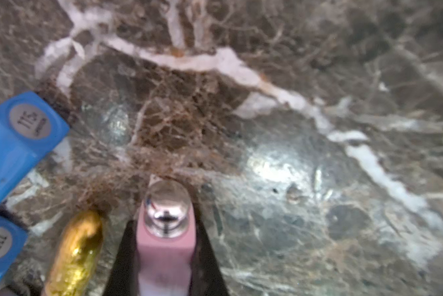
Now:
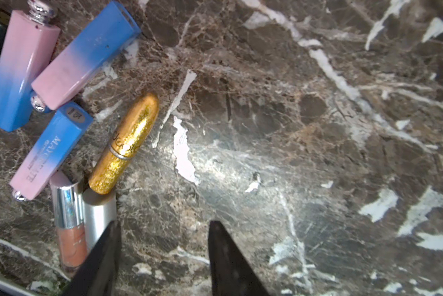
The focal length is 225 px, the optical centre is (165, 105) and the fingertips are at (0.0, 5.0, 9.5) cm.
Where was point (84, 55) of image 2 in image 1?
out of view
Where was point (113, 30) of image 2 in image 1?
[2, 156]
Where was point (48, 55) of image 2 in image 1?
out of view
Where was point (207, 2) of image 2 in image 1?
[169, 80]
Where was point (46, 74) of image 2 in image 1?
out of view
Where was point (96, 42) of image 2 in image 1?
out of view
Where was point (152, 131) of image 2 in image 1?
[107, 248]
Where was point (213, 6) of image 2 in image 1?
[180, 86]
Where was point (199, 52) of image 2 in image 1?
[165, 153]
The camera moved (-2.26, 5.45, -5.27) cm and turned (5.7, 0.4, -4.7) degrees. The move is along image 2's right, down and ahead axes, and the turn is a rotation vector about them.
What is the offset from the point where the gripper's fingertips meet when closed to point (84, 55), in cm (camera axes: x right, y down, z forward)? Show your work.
In image 1: out of view, so can't triangulate
Depth ~ 12.4 cm
Right of the camera ~ -4.4 cm
Down from the camera ~ -2.6 cm
From the fingertips = (right, down, depth) - fingertips = (-4.4, -2.6, 12.4) - (0.0, 5.0, 9.5) = (-4.4, -7.6, 2.9) cm
Between the fingers? no
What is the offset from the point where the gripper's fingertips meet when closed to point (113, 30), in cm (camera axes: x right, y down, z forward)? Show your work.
In image 1: (2, 156)
Lens distortion: small
Without the rotation = (2, 156) rotated by (-5.7, -0.4, 4.7) degrees = (-9, 166)
Disparity in y = 166 - 30 = 136 px
Pixels from centre = 166 - 105 = 61 px
Depth = (focal length * move down - pixels from centre * move ahead) / disparity = (225 * 5.45 - 61 * (-5.27)) / 136 = (1226.25 - (-321.47)) / 136 = 1547.72 / 136 = 11.4 cm
Right of the camera ~ -2.6 cm
Down from the camera ~ -3.6 cm
From the fingertips = (right, down, depth) - fingertips = (-2.6, -3.6, 11.4) - (0.0, 5.0, 9.5) = (-2.6, -8.6, 1.9) cm
Between the fingers? no
